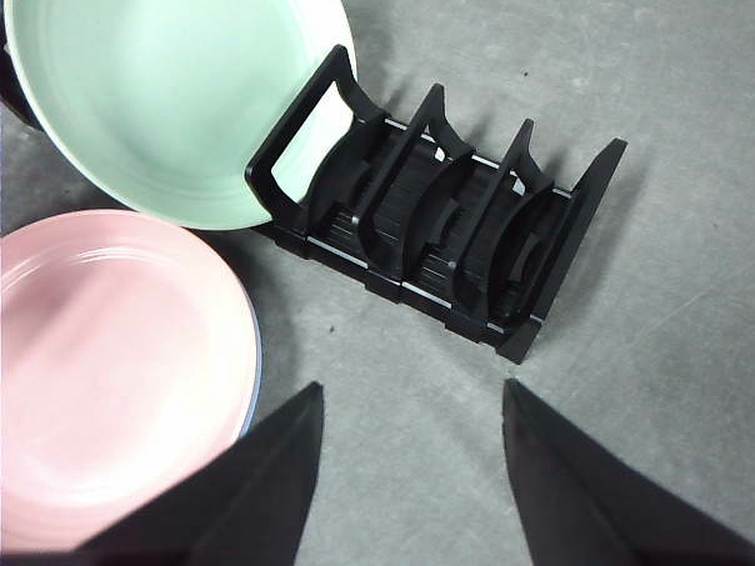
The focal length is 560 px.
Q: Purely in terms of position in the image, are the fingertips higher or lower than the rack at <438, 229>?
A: In the image, the fingertips appear lower than the rack at <438, 229>.
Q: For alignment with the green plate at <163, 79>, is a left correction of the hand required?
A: Yes
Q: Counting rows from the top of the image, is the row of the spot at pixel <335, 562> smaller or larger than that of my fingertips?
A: The row number is larger for the spot at pixel <335, 562>.
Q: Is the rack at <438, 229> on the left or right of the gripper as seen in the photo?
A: I'm going with right.
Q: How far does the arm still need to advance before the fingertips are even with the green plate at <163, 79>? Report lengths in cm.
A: Approx. 24.3 cm.
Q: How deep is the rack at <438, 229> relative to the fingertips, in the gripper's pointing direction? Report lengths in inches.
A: I'd say 9.4 in.
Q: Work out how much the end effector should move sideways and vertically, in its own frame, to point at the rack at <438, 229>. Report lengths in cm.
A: It's 1.8 cm right and 3.7 cm down.
